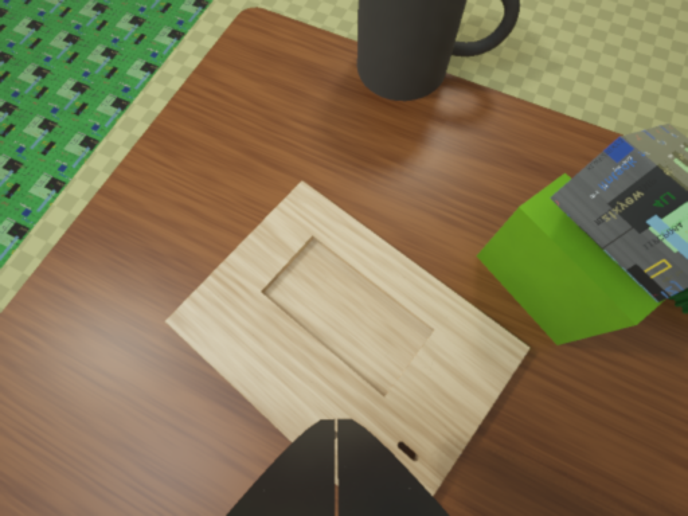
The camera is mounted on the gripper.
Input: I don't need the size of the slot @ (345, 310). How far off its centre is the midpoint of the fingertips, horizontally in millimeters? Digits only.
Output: 62
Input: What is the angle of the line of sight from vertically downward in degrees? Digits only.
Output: 20
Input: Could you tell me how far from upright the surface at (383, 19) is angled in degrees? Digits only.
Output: 0
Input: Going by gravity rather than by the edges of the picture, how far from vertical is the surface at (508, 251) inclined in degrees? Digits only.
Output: 0
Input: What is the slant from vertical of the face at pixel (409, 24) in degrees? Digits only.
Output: 0
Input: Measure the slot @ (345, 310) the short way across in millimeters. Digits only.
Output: 48
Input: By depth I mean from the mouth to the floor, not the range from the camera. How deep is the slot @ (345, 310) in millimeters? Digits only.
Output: 6
